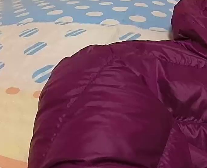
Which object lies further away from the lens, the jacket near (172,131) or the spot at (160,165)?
The jacket near (172,131).
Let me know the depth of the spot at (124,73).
4.8 inches.
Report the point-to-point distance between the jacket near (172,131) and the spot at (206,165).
1.3 inches.
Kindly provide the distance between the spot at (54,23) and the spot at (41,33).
1.6 inches.
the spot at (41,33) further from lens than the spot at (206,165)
Yep.
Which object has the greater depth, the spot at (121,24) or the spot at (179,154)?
The spot at (121,24).
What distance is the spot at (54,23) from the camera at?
11.8 inches.
